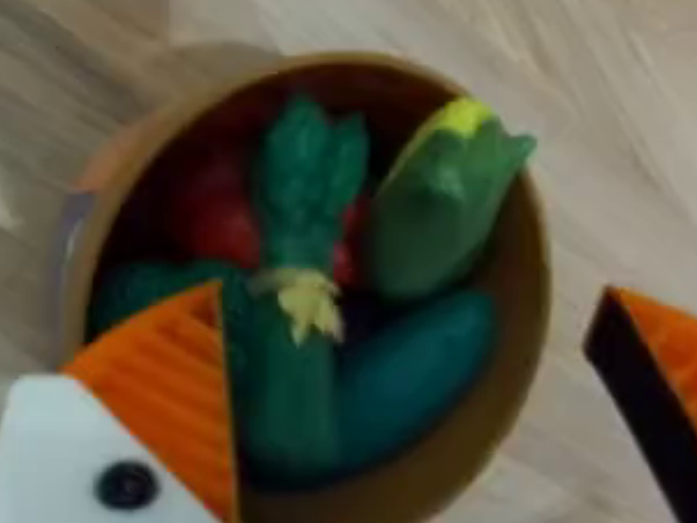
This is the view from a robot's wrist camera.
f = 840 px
Point (492, 135) — depth, in centimeters? Number only. -> 21.7
From this vantage point, how far off is the dark green vegetable seen at (297, 313), in centimeters? Number only. -> 23.1
Find the distance between point (378, 218) and the camera. Answer in centimeters. Number only. -> 24.6
What depth would a depth sensor at the camera report for point (471, 417), in centimeters? Number only. -> 26.3
